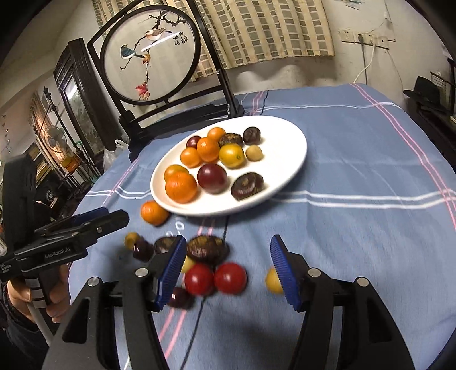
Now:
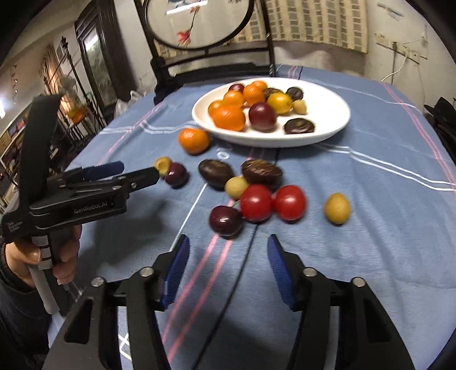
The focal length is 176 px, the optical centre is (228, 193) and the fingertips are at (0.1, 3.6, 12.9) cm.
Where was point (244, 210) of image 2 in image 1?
[188, 288]
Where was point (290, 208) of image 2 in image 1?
[228, 285]
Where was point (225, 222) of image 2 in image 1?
[175, 298]
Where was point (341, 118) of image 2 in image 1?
[297, 157]
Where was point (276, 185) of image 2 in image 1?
[219, 260]
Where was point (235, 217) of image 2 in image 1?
[184, 293]
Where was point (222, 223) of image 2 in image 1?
[173, 298]
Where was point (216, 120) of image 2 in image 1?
[167, 192]
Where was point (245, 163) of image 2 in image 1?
[188, 243]
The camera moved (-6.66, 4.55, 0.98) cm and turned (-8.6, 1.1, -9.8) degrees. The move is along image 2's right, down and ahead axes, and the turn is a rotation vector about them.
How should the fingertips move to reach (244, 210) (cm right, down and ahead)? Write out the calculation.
In image 1: (188, 288)
Lens distortion: too large to triangulate
Estimated depth: about 14.4 cm
Right of the camera = (x - centre x) * depth / focal length = (244 - 228) * 14.4 / 176 = 1.3 cm
Down from the camera = (y - centre y) * depth / focal length = (210 - 193) * 14.4 / 176 = 1.4 cm
From the fingertips = (right, down, depth) - fingertips = (1.3, 1.4, 14.4) - (0.1, 3.6, 12.9) = (1.2, -2.2, 1.5) cm
Between the fingers? no
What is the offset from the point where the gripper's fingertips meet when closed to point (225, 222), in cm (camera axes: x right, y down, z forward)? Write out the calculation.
In image 1: (175, 298)
Lens distortion: too large to triangulate
Estimated depth: about 13.8 cm
Right of the camera = (x - centre x) * depth / focal length = (225 - 228) * 13.8 / 176 = -0.2 cm
Down from the camera = (y - centre y) * depth / focal length = (222 - 193) * 13.8 / 176 = 2.3 cm
From the fingertips = (right, down, depth) - fingertips = (-0.2, 2.3, 13.8) - (0.1, 3.6, 12.9) = (-0.3, -1.3, 0.9) cm
Between the fingers? maybe
